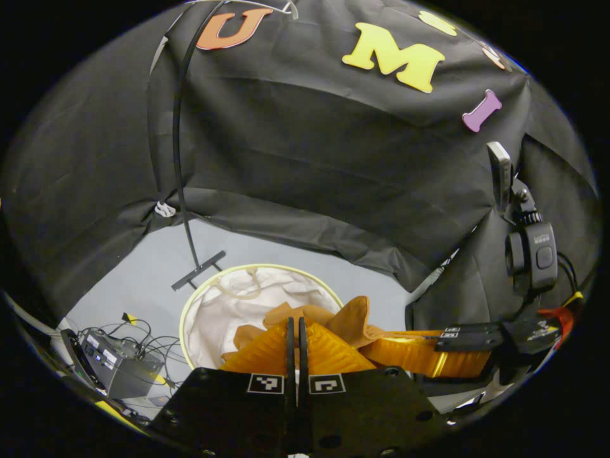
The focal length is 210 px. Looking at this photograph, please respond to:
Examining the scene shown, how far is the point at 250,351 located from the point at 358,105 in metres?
0.73

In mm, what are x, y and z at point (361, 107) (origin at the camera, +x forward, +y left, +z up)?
(541, -188, 454)

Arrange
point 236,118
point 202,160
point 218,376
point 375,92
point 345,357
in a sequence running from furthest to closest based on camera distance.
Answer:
point 202,160 > point 236,118 > point 375,92 > point 345,357 > point 218,376

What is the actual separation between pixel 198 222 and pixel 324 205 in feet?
2.24

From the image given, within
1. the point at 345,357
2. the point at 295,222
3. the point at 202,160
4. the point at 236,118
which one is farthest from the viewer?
the point at 295,222

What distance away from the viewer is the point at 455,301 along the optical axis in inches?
27.27

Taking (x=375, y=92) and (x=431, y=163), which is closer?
(x=375, y=92)

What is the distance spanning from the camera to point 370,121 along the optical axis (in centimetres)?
57.4

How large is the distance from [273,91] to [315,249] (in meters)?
0.92

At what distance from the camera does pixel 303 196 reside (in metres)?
0.85

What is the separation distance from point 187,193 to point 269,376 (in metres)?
1.03

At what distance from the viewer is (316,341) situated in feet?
0.34

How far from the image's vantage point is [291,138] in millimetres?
665

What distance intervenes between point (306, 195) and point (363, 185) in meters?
0.24

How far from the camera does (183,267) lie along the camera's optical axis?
0.82 m

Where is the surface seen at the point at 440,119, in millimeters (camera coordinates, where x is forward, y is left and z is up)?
(503, -484, 443)

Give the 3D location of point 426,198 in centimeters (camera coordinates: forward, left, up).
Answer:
(75.6, -52.5, 15.0)

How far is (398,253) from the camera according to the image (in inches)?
42.43

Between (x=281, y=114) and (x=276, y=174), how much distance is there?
27.9 cm

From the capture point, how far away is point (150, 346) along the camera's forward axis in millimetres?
517

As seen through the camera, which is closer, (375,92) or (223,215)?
(375,92)

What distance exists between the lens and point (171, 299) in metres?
0.70

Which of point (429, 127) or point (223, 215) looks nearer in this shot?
point (429, 127)
